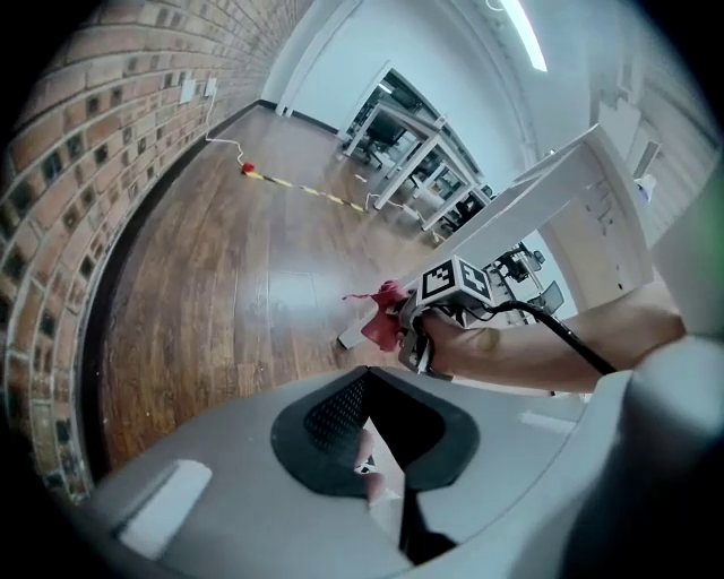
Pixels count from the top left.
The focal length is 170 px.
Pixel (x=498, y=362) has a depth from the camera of 14 cm.
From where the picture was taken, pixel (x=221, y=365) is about 34 cm away.
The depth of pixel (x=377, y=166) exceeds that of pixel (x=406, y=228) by 79 cm.
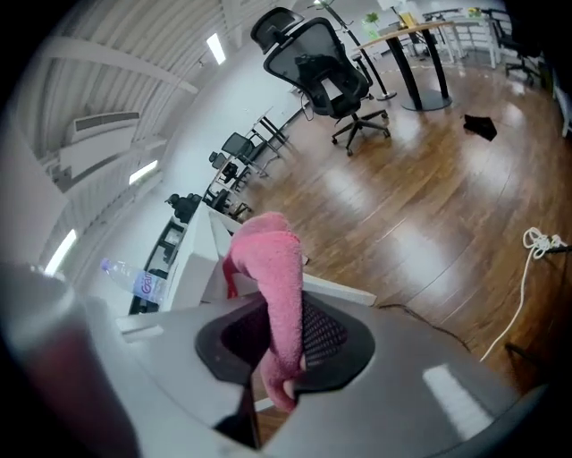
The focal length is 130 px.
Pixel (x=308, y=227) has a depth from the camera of 112 cm.
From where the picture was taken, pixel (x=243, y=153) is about 242 cm away.
